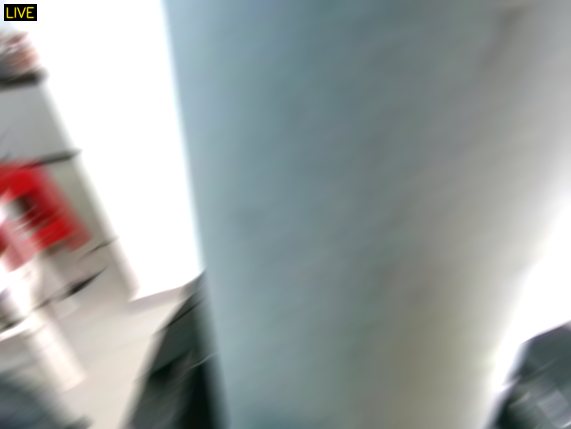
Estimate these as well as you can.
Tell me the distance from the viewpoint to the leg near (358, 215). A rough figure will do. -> 5 cm.
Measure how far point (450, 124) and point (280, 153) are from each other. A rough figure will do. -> 2 cm.
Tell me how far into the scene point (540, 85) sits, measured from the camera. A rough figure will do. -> 4 cm.
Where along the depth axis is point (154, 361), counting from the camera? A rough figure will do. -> 7 cm.
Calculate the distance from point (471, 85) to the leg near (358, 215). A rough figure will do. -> 2 cm.
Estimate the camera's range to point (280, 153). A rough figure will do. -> 4 cm.
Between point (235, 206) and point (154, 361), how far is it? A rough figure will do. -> 4 cm.
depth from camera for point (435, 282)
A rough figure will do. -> 5 cm.
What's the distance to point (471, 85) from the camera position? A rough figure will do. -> 4 cm.
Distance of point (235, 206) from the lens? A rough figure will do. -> 5 cm.
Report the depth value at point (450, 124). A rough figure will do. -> 4 cm.
